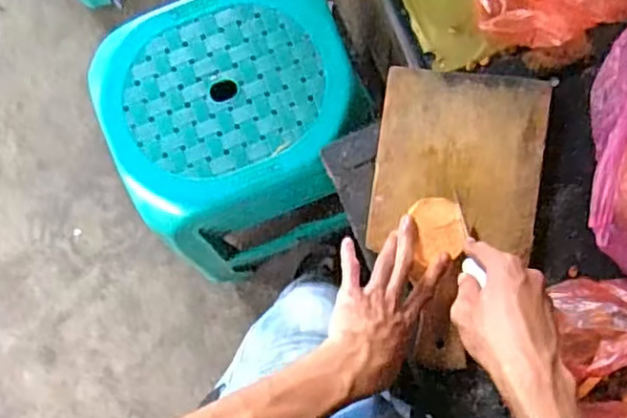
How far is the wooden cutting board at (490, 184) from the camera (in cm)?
68.6
